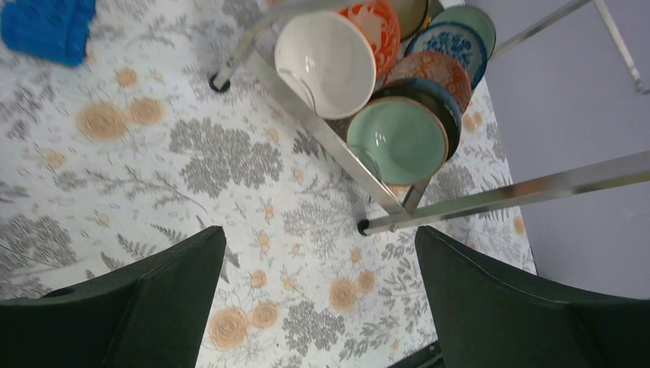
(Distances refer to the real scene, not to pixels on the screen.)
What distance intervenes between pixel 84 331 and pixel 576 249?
0.852 m

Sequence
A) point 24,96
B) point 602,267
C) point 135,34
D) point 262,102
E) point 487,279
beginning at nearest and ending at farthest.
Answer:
point 487,279 → point 24,96 → point 135,34 → point 262,102 → point 602,267

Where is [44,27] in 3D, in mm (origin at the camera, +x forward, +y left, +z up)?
(274, 237, 134)

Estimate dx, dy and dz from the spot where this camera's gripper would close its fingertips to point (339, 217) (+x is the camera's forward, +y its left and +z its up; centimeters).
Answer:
(29.1, -1.9, -2.1)

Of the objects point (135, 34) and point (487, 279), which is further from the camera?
point (135, 34)

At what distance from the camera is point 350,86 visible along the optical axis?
14.29 inches

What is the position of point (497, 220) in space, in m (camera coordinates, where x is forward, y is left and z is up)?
(0.644, -0.337, -0.065)

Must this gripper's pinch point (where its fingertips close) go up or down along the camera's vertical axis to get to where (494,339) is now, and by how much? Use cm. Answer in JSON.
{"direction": "down", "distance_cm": 2.0}

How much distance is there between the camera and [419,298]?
0.489 meters

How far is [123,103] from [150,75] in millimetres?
43

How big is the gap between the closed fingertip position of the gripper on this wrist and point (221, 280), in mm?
235

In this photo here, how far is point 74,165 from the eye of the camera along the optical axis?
29.5 centimetres

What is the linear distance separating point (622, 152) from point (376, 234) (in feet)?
1.691

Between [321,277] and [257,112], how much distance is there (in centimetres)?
21.9

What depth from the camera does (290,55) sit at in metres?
0.373

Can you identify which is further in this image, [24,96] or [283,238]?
[283,238]

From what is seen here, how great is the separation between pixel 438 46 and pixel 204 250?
0.451 metres

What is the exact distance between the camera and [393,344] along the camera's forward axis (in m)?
0.446

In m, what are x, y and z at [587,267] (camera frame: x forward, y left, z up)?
(0.673, -0.539, -0.166)

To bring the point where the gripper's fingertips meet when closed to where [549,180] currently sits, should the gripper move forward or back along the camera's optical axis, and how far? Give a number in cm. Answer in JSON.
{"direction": "forward", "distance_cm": 11.4}

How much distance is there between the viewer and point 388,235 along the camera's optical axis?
1.581ft

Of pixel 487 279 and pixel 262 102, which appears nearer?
pixel 487 279

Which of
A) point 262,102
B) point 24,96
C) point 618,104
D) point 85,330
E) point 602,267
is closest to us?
point 85,330

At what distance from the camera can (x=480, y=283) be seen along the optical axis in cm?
8.9

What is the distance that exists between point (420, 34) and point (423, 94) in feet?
0.525

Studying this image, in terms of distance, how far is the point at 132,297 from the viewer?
3.04 inches

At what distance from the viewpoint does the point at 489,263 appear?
0.320 feet
